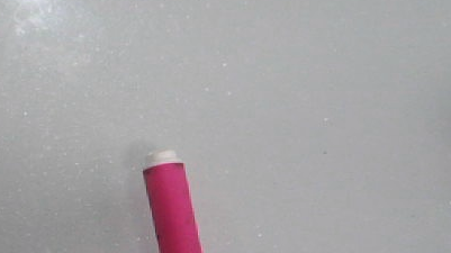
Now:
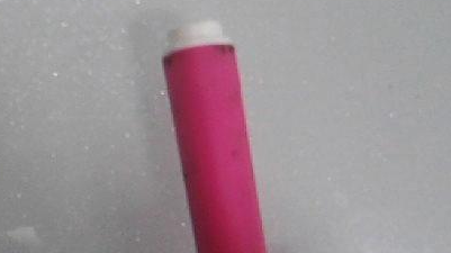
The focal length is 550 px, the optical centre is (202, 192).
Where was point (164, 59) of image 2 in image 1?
[144, 171]
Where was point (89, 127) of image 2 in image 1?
[102, 210]
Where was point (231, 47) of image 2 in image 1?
[181, 164]
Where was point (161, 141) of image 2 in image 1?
[145, 217]
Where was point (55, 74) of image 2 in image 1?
[83, 180]
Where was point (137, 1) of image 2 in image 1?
[131, 138]
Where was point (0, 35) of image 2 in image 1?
[52, 159]
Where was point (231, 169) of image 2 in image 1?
[184, 231]
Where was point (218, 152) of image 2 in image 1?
[176, 221]
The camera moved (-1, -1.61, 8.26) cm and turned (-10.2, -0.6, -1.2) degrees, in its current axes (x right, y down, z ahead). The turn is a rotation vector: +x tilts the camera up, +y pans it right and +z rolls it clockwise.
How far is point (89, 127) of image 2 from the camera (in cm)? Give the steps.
Match in image 1: (102, 210)
Lens distortion: small
Corrected for the turn = (102, 210) rotated by (10.2, 0.6, 1.2) degrees = (108, 110)
Shift in x = 108 - 89 = 19 px
Pixels from centre = 108 - 202 = -94 px
Depth = (focal length · move right - pixels from centre · move ahead) / shift = (550 · (-1) - (-94) · 8.26) / 19 = (-550 - (-776.44)) / 19 = 226.44 / 19 = 11.9 cm
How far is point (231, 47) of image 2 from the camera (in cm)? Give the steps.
Match in image 1: (181, 164)
Lens distortion: small
Corrected for the turn = (181, 164) rotated by (10.2, 0.6, 1.2) degrees = (188, 64)
Shift in x = 188 - 231 = -43 px
Pixels from centre = 188 - 202 = -14 px
Depth = (focal length · move right - pixels from centre · move ahead) / shift = (550 · (-1) - (-14) · 8.26) / (-43) = (-550 - (-115.64)) / (-43) = -434.36 / (-43) = 10.1 cm
